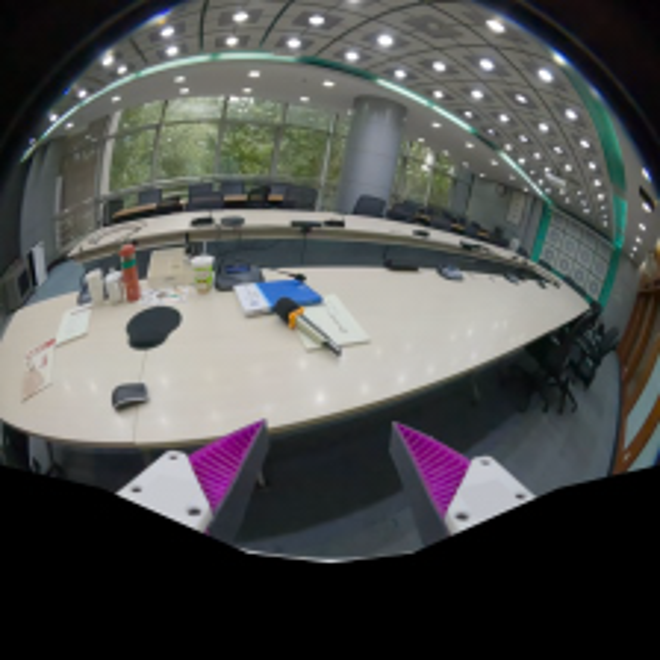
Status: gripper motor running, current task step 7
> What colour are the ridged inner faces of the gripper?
They are bright purple.
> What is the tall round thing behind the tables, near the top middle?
A pillar
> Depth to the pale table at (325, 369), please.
68.0 cm, roughly.
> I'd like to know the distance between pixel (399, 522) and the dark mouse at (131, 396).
It's about 124.8 cm.
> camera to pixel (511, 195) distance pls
Looks like 675.5 cm.
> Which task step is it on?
Step 7
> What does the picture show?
A fisheye view of a meeting room with long pale tables, scattered desk items and chairs, with two gripper jaws in the foreground.
